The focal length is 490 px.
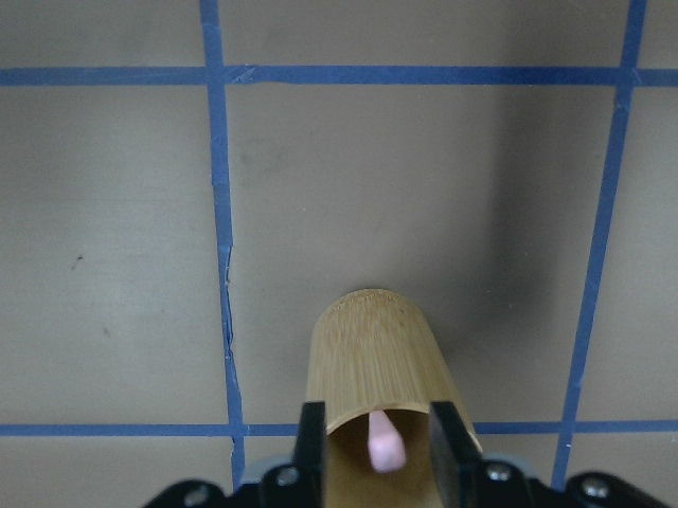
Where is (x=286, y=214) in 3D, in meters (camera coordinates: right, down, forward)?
(-0.036, -0.023, 0.304)

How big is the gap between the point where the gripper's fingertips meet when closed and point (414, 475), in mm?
120

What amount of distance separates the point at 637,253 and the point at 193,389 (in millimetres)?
310

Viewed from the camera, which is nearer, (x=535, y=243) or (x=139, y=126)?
(x=139, y=126)

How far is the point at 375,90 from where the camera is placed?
28.2cm

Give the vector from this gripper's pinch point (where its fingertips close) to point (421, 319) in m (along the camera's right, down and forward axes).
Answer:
(0.036, -0.018, 0.144)

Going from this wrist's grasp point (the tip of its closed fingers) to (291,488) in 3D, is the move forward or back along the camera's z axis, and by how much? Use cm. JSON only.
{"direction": "back", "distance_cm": 5.2}

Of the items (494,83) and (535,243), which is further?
(535,243)

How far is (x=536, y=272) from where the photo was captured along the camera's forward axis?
0.318 meters

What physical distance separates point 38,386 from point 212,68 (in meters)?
0.249

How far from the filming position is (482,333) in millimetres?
331

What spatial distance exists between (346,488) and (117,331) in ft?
0.606

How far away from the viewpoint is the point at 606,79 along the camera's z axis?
28.2cm

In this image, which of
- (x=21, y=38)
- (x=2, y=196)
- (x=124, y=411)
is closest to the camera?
(x=21, y=38)

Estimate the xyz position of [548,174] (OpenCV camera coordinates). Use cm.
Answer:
(12.4, -4.7, 29.8)

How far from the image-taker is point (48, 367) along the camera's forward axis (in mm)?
334

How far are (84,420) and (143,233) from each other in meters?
0.151

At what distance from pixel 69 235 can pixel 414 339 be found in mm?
222

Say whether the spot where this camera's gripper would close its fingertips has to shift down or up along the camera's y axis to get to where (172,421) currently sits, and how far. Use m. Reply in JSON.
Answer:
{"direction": "down", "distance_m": 0.062}

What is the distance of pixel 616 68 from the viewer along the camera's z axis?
280 millimetres

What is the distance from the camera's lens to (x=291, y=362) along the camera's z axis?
335 millimetres

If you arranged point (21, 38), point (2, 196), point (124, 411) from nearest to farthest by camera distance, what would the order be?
point (21, 38), point (2, 196), point (124, 411)

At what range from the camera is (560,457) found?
14.27 inches

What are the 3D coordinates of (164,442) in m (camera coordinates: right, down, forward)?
(-0.131, 0.139, 0.354)

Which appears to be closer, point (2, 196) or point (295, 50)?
point (295, 50)

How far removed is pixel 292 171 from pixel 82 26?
140mm

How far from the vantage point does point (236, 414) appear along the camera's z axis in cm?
34.7
